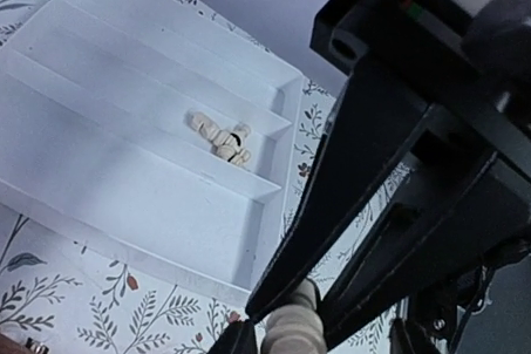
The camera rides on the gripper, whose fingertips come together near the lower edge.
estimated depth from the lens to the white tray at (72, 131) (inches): 11
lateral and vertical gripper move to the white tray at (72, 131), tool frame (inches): left: 8 / down: 1
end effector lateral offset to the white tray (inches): left: 8
